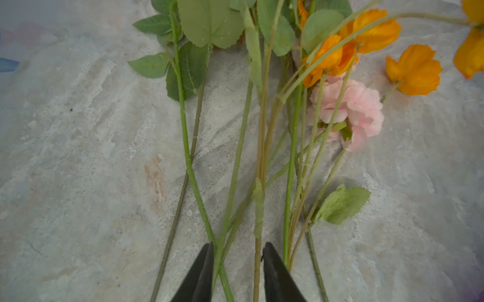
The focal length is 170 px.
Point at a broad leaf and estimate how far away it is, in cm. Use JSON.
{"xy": [150, 66], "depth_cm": 21.2}
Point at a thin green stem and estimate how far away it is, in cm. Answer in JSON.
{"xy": [220, 243], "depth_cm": 16.4}
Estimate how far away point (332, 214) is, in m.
0.176
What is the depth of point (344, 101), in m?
0.167
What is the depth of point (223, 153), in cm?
19.1
